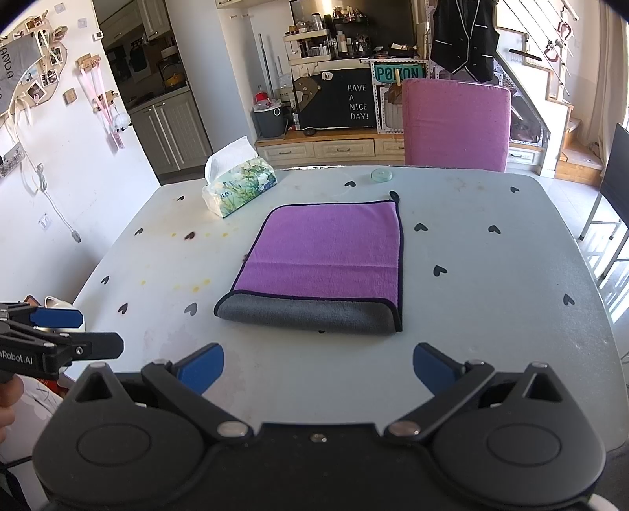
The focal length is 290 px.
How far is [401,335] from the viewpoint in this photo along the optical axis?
1.310 feet

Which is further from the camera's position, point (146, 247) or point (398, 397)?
point (146, 247)

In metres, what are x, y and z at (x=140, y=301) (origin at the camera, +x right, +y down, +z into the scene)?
(-0.377, 0.059, 0.527)

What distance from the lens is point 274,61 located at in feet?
6.707

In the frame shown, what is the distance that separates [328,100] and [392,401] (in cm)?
214.8

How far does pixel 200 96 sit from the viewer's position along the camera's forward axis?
1923 mm

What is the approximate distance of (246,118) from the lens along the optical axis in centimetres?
205.4

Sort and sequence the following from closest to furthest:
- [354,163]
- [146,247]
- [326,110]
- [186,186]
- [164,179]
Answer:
[146,247] → [186,186] → [326,110] → [354,163] → [164,179]

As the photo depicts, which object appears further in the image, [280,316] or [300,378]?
[280,316]

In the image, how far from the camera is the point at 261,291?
49.0cm

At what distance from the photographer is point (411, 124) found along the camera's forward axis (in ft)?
5.373

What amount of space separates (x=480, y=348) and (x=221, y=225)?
584 millimetres

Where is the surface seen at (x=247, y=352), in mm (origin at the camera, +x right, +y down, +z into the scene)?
(-109, 120, 419)

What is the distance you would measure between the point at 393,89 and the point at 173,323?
6.445ft

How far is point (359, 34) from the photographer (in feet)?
5.193

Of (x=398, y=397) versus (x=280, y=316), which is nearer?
(x=398, y=397)

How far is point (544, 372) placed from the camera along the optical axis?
0.211ft

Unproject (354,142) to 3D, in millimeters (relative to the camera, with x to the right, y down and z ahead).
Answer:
(253, -991, 2060)

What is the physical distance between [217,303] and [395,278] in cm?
29.4

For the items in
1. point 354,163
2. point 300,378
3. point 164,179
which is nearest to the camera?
point 300,378

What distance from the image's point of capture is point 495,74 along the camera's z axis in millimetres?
1374

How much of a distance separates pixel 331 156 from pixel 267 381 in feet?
6.897

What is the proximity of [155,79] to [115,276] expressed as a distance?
2.693 metres
